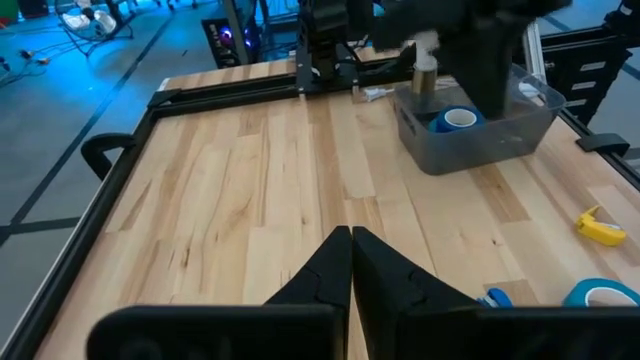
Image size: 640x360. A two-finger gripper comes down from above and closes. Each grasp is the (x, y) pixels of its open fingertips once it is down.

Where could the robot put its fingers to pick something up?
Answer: [[490, 283], [500, 317]]

